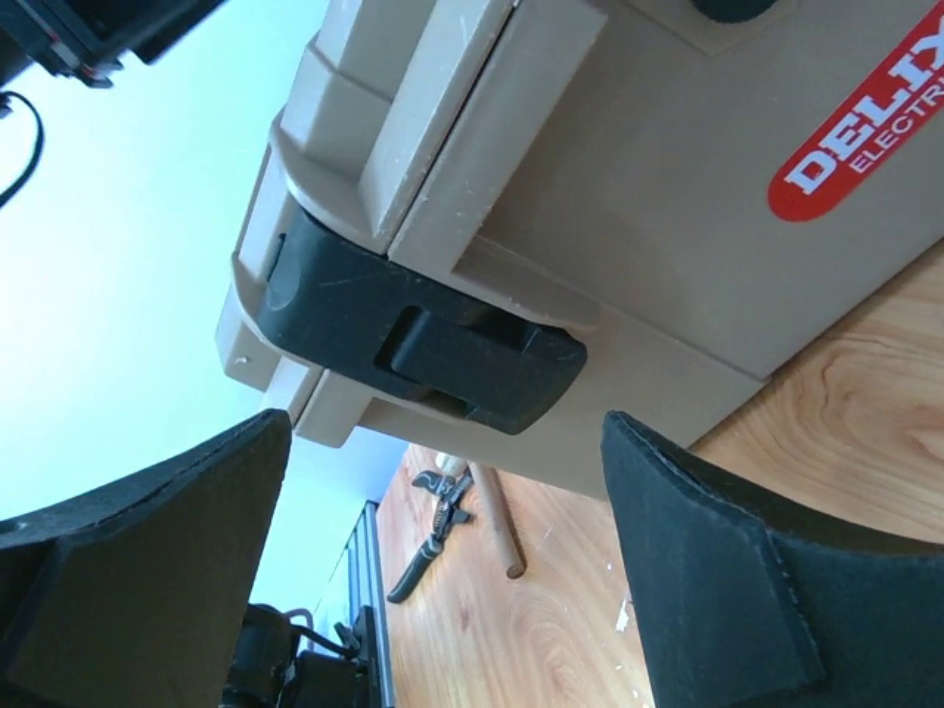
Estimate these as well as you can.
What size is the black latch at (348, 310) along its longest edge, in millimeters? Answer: 105 millimetres
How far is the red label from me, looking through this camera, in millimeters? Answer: 168 millimetres
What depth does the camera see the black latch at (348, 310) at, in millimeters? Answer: 178 millimetres
